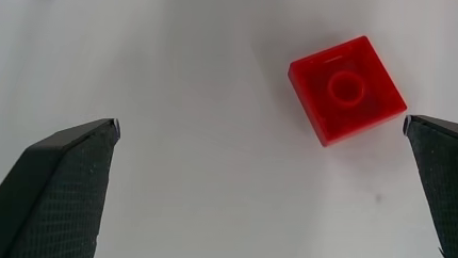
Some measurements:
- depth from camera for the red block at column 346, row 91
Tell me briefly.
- The red block at column 346, row 91 has a depth from the camera of 15.7 cm.
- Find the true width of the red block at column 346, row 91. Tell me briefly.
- The red block at column 346, row 91 is approximately 3.4 cm in width.
